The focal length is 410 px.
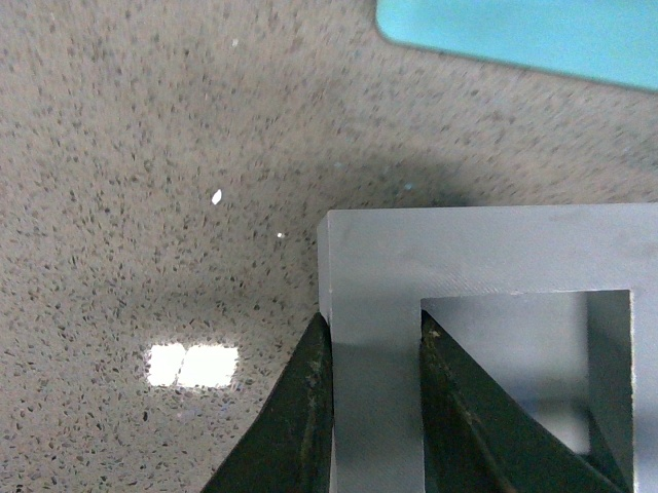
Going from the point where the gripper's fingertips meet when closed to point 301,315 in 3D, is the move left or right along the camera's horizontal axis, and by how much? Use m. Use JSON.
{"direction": "left", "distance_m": 0.023}

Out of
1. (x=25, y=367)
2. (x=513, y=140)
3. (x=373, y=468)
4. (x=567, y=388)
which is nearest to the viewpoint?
(x=373, y=468)

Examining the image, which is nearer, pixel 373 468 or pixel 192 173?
pixel 373 468

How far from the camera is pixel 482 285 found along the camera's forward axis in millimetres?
91

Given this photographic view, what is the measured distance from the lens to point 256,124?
0.624 feet

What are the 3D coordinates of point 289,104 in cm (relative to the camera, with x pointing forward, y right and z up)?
(19.3, -1.8, 7.0)

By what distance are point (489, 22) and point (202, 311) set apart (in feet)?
0.60

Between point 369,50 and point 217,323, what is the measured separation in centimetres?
14.9

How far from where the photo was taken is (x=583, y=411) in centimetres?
10.9

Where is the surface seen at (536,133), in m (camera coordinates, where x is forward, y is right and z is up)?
(0.211, 0.107, 0.062)

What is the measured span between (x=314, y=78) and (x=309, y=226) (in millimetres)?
71

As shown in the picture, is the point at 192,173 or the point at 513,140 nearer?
the point at 192,173

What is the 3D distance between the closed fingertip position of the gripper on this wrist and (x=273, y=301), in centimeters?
9.3

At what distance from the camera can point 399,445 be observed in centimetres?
8.9

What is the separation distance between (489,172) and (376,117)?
6.3 centimetres

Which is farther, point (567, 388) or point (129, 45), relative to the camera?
point (129, 45)

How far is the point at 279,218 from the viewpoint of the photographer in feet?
0.62

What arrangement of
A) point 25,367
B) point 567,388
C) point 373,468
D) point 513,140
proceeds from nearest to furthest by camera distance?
point 373,468 → point 567,388 → point 25,367 → point 513,140

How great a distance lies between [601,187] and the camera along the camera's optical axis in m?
0.22

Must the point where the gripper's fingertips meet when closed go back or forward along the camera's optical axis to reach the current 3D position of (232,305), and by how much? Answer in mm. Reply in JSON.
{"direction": "forward", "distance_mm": 84}

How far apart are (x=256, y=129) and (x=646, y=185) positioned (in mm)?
209

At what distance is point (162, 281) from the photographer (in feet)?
0.60

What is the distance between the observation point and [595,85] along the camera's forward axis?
0.712ft

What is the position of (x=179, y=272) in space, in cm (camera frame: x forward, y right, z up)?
(18.3, -6.6, -0.9)

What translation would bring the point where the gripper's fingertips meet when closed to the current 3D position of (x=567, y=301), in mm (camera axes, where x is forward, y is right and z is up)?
(6, 53, 6)

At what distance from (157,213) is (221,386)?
83 mm

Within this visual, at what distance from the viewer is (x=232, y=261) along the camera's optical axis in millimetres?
186
